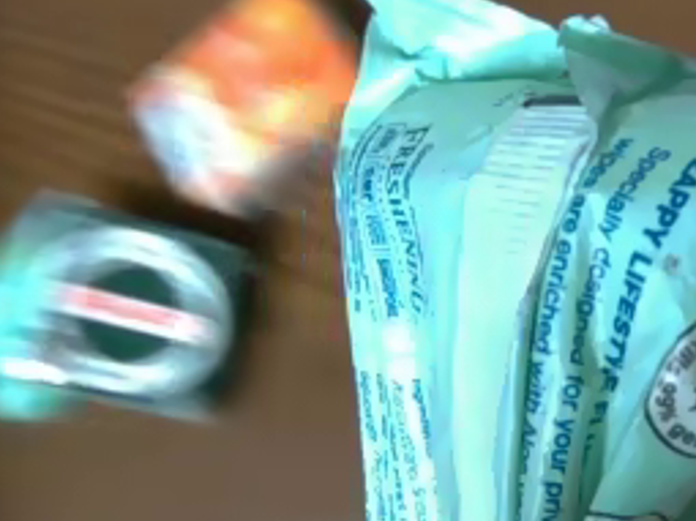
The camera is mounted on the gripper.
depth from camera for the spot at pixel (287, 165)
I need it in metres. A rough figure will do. 0.33 m, roughly.
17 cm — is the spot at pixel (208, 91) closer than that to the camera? No
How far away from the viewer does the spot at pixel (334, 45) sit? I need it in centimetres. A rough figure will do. The depth is 31 cm.
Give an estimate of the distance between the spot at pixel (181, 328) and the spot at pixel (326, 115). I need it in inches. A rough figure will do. Roughly 3 in in a straight line.
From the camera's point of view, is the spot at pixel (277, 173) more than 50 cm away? No
